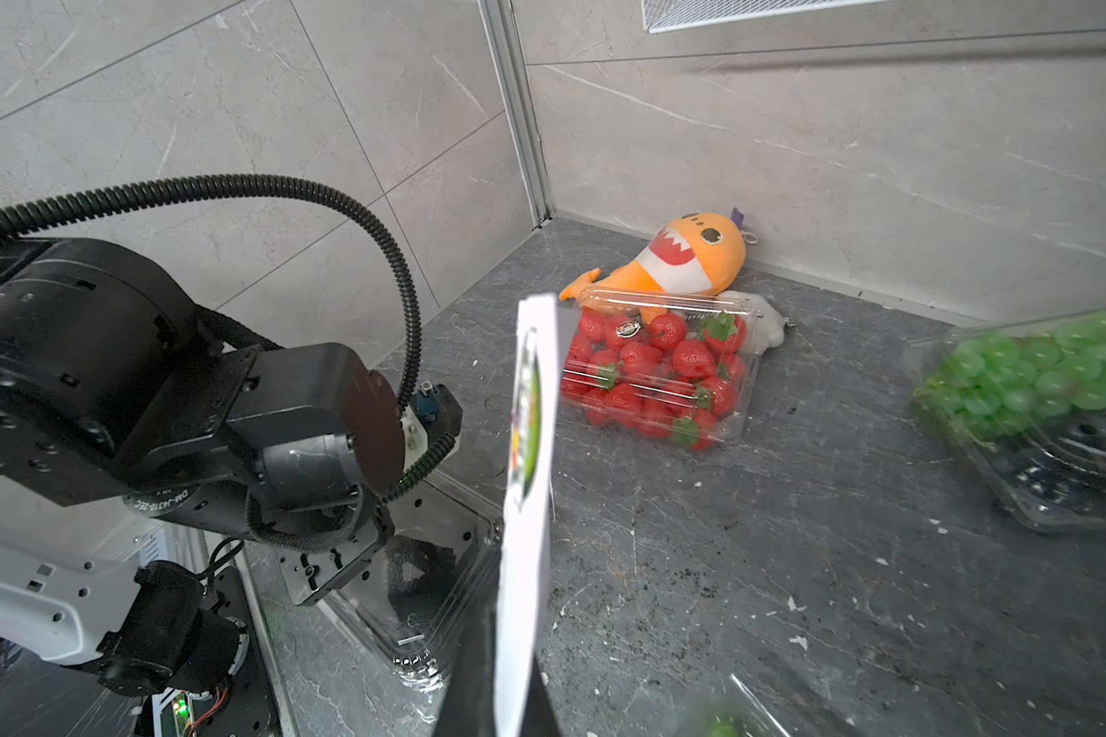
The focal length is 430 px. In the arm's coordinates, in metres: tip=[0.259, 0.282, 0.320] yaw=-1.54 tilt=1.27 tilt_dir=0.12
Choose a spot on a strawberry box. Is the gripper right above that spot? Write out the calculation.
Strawberry box: at (663, 353)
Going straight down, the gripper lands: below the picture
Offset right in the picture ≈ 0.106 m
Offset up in the picture ≈ 0.314 m
Picture right, in the arm's axes = (cos(yaw), sin(yaw)) = (cos(-1.54), sin(-1.54)) = (0.031, -1.000)
Picture up, in the arm's axes = (-sin(yaw), cos(yaw)) = (1.000, 0.031)
Move = offset right × picture right + offset up × picture up = 0.106 × (0.031, -1.000) + 0.314 × (1.000, 0.031) = (0.317, -0.096) m
New position = tip + move = (0.259, 0.282) + (0.317, -0.096) = (0.576, 0.186) m
Length of the move = √(0.317² + (-0.096)²) = 0.331 m
Lined up (within 0.02 m)? 0.331 ≥ 0.02, so no
